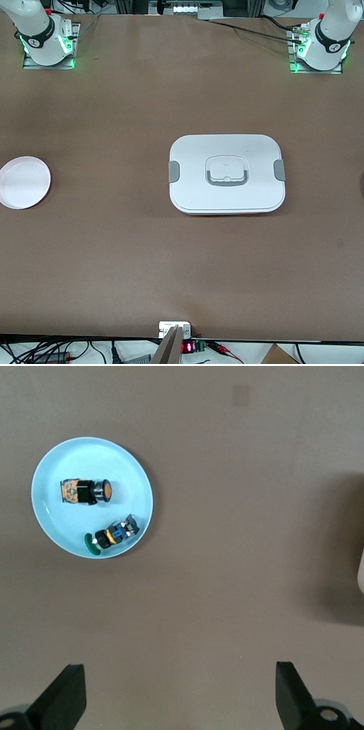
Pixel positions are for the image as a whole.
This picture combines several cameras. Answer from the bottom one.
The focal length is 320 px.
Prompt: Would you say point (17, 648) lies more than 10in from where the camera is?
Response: Yes

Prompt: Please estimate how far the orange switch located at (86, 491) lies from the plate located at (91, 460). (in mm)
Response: 53mm

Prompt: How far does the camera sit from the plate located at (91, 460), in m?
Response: 0.502m

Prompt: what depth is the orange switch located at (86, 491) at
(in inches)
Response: 19.0in

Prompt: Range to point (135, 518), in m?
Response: 0.520m

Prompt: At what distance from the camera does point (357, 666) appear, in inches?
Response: 22.2in

